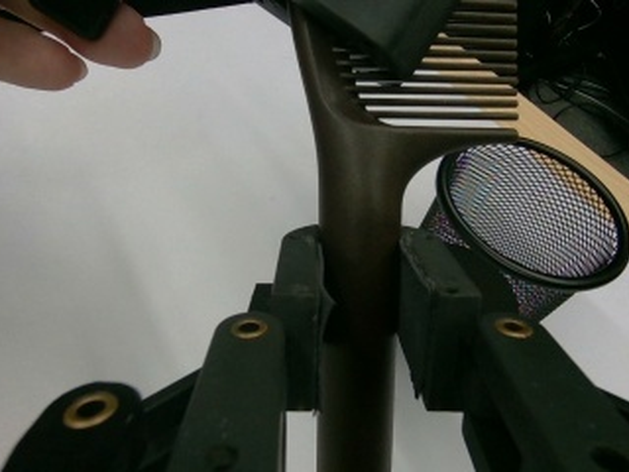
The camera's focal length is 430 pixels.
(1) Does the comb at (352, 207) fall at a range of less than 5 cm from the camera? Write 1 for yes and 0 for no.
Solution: 0
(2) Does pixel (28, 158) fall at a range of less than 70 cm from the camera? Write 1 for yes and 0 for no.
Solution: 1
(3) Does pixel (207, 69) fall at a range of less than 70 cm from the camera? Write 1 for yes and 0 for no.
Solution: 1
